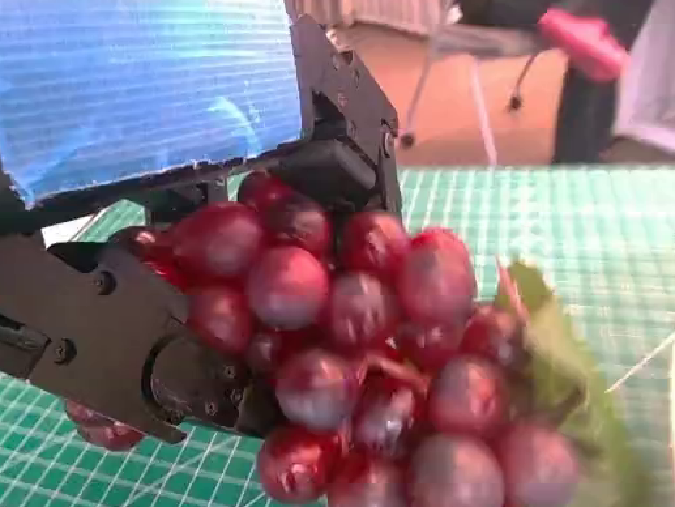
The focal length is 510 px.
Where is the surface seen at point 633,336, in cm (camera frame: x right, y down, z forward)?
(11.3, 3.2, 20.1)

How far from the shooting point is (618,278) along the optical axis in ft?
0.749

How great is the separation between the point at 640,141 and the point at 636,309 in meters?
2.004

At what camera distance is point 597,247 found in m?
0.248

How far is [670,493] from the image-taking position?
152 millimetres

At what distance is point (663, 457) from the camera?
161 millimetres

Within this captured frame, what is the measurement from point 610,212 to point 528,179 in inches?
2.02

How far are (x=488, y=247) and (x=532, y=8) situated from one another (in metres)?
1.554

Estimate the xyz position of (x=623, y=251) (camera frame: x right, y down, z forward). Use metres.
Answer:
(0.131, -0.001, 0.243)

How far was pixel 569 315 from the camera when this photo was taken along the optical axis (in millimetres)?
213

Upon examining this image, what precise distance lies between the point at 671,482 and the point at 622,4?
1.579 m

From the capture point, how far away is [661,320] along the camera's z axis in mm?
206

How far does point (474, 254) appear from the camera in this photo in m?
0.253

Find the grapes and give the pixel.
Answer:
(372,358)

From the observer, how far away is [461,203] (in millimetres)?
294
